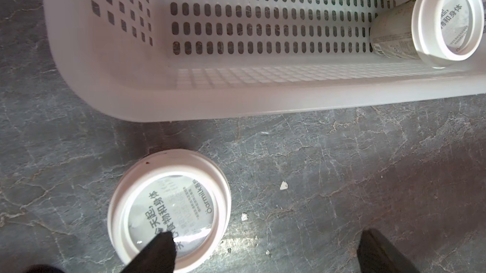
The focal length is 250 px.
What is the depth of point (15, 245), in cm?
18.2
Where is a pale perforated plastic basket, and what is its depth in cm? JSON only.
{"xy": [194, 23], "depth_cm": 21.8}
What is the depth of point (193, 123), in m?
0.22
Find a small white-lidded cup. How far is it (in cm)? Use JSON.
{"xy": [172, 193], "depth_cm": 15.7}
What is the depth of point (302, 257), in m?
0.26
